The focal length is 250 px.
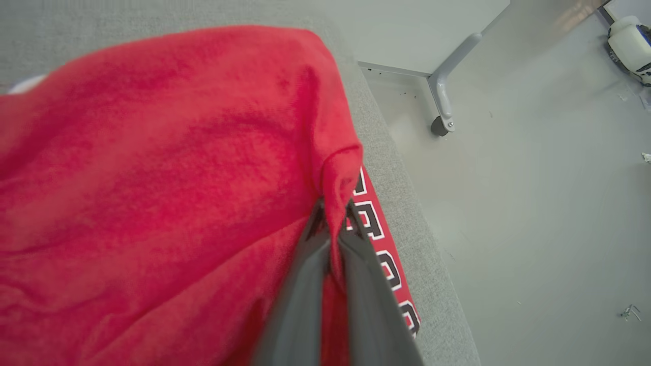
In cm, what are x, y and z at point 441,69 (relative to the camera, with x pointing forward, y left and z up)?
(77.9, -36.7, 35.2)

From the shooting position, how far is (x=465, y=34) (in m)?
0.737

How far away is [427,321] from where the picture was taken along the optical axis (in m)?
0.165

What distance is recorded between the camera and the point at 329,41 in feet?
0.832

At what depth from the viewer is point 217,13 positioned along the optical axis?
21.2cm

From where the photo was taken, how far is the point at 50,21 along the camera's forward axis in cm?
15.4

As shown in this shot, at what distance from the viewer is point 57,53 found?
148mm

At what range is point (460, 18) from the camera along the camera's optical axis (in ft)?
2.232

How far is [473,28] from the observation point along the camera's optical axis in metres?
0.737

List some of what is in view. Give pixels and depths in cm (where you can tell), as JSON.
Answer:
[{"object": "caster", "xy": [441, 127], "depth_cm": 73.5}, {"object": "pale floor", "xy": [534, 203]}, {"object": "garment", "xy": [178, 168]}]

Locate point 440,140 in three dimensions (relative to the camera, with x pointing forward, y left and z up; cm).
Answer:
(74.1, -34.2, 12.5)

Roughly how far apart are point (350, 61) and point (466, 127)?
0.704 m
